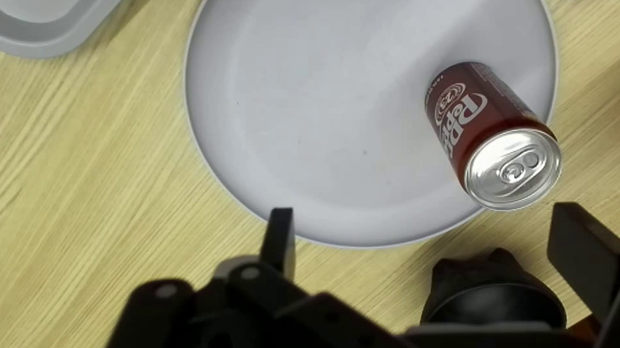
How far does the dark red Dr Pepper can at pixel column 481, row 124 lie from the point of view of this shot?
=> 0.26 metres
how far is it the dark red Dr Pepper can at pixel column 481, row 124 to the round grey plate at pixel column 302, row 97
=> 0.14 metres
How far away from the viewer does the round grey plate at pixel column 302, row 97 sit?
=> 0.35 metres
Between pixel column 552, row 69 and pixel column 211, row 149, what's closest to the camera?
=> pixel column 552, row 69
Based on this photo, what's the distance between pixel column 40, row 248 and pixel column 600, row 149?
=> 0.49 metres
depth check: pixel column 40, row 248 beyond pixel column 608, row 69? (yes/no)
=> yes
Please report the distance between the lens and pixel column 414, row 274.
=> 0.45 metres
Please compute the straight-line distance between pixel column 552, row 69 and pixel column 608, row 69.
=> 0.05 metres
